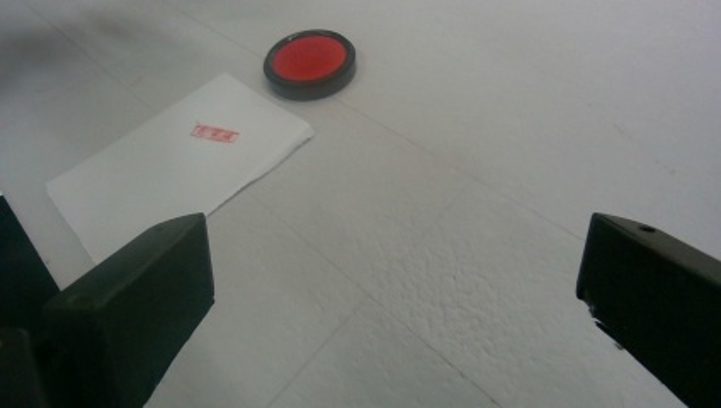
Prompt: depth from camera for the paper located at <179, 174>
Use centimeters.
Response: 23.8

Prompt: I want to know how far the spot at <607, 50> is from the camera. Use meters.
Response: 0.265

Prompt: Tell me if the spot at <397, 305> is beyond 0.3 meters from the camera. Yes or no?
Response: No.

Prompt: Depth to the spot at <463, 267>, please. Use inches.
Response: 7.3

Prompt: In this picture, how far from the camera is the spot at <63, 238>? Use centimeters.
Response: 21.9

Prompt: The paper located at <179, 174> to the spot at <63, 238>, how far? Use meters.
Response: 0.075

